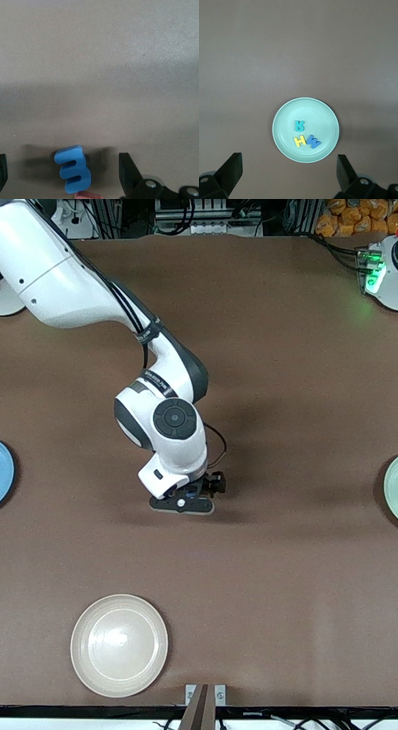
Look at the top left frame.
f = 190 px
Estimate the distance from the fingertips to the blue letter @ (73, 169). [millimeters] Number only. 14
